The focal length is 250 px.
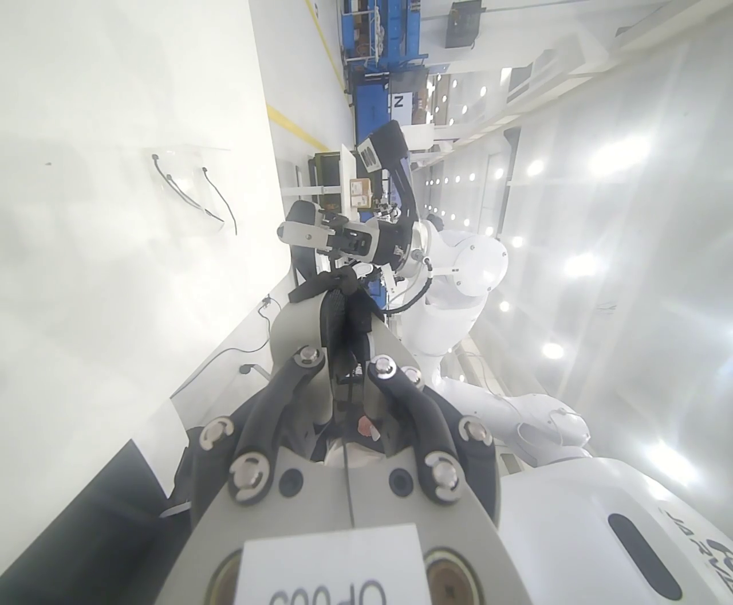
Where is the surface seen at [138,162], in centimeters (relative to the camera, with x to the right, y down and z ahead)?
(-21.1, -13.5, 25.1)

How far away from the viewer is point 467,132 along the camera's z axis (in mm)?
5623

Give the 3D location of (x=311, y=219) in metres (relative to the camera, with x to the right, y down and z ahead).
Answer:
(-0.046, -0.090, 0.281)

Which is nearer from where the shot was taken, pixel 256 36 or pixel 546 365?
pixel 256 36

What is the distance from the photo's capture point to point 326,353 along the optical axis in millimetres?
103

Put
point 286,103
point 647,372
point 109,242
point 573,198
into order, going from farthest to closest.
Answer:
point 573,198 → point 647,372 → point 286,103 → point 109,242

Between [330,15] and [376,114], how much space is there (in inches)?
68.71

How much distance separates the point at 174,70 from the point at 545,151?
595.2 centimetres

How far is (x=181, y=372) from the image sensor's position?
303 millimetres

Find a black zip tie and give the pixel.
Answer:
(217, 191)

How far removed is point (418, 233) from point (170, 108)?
0.313m

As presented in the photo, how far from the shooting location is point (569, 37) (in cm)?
383.4

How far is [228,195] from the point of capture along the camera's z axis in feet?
1.305

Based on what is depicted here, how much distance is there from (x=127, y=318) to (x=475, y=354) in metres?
6.164

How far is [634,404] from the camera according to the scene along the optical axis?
11.783 feet

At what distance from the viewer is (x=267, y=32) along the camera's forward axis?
199.0cm

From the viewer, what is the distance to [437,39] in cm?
424.8
